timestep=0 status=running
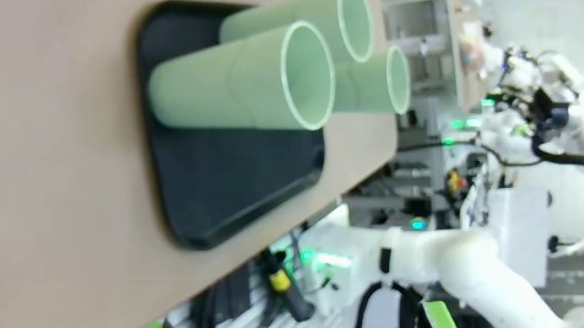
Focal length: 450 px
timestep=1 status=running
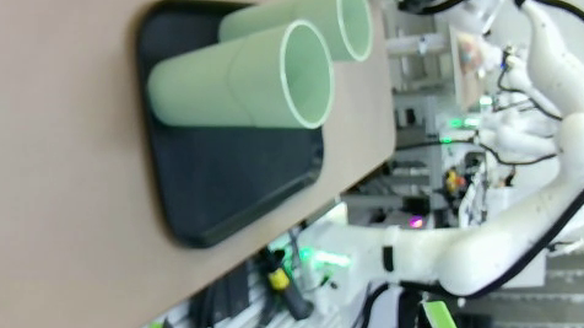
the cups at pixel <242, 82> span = 17.3 cm
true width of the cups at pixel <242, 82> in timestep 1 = 7.5 cm
